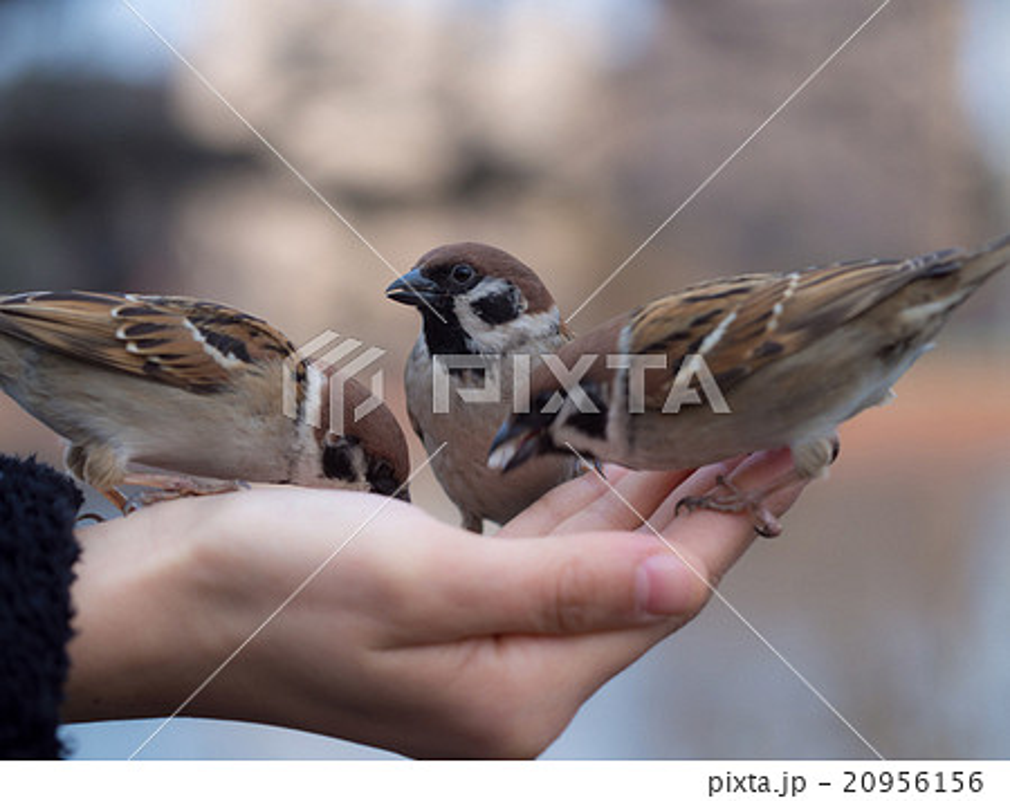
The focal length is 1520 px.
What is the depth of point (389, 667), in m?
0.265
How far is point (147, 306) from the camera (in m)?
0.346
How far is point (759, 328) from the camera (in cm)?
29.1
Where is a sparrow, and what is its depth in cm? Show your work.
Position in the image: (494, 362)
Opposite edges: (467, 243), (481, 530)
Span in pixels = sqrt((481 - 467)^2 + (530 - 243)^2) = 287 px
Physical span ≈ 6.5 cm
Depth = focal length * physical span / span in pixels = 1520 * 6.5 / 287 = 34.4 cm
